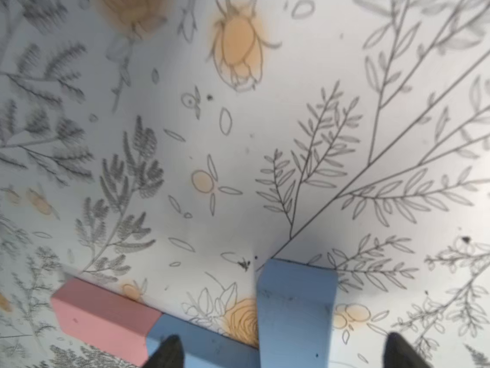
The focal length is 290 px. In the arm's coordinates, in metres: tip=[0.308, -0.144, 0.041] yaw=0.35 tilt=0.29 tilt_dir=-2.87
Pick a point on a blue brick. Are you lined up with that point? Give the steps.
Blue brick: at (296, 288)
Spot straight below the gripper: (289, 314)
Error right in the picture: about 0.002 m
Error up in the picture: about 0.010 m
Picture right, in the arm's axes = (cos(yaw), sin(yaw)) = (cos(0.35), sin(0.35)) = (0.939, 0.343)
Picture up, in the arm's axes = (-sin(yaw), cos(yaw)) = (-0.343, 0.939)
Move = error right * picture right + error up * picture up = 0.002 * (0.939, 0.343) + 0.010 * (-0.343, 0.939) = (-0.002, 0.010) m
New position = tip + move = (0.308, -0.144) + (-0.002, 0.010) = (0.306, -0.134) m
Distance to move = sqrt((-0.002)^2 + 0.010^2) = 0.010 m
Lined up (within 0.02 m)? 0.010 < 0.02, so yes
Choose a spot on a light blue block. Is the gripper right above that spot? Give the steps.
Light blue block: at (221, 362)
Spot straight below the gripper: (289, 314)
Error right in the picture: about -0.034 m
Error up in the picture: about -0.047 m
Picture right, in the arm's axes = (cos(yaw), sin(yaw)) = (cos(0.35), sin(0.35)) = (0.939, 0.343)
Picture up, in the arm's axes = (-sin(yaw), cos(yaw)) = (-0.343, 0.939)
Move = error right * picture right + error up * picture up = -0.034 * (0.939, 0.343) + (-0.047) * (-0.343, 0.939) = (-0.016, -0.056) m
New position = tip + move = (0.308, -0.144) + (-0.016, -0.056) = (0.292, -0.200) m
Distance to move = sqrt((-0.016)^2 + (-0.056)^2) = 0.058 m
Lined up (within 0.02 m)? 0.058 >= 0.02, so no
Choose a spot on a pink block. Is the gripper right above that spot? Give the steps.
Pink block: at (108, 320)
Spot straight below the gripper: (289, 314)
Error right in the picture: about -0.095 m
Error up in the picture: about -0.038 m
Picture right, in the arm's axes = (cos(yaw), sin(yaw)) = (cos(0.35), sin(0.35)) = (0.939, 0.343)
Picture up, in the arm's axes = (-sin(yaw), cos(yaw)) = (-0.343, 0.939)
Move = error right * picture right + error up * picture up = -0.095 * (0.939, 0.343) + (-0.038) * (-0.343, 0.939) = (-0.076, -0.068) m
New position = tip + move = (0.308, -0.144) + (-0.076, -0.068) = (0.232, -0.212) m
Distance to move = sqrt((-0.076)^2 + (-0.068)^2) = 0.102 m
Lined up (within 0.02 m)? 0.102 >= 0.02, so no
